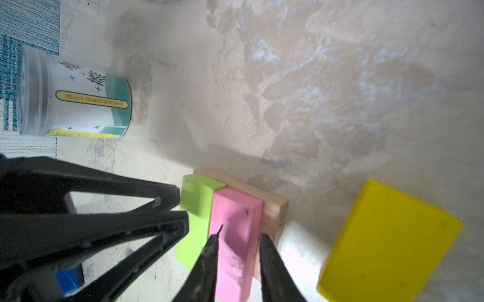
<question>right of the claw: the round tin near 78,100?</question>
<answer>no</answer>
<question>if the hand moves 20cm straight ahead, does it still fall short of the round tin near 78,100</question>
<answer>no</answer>
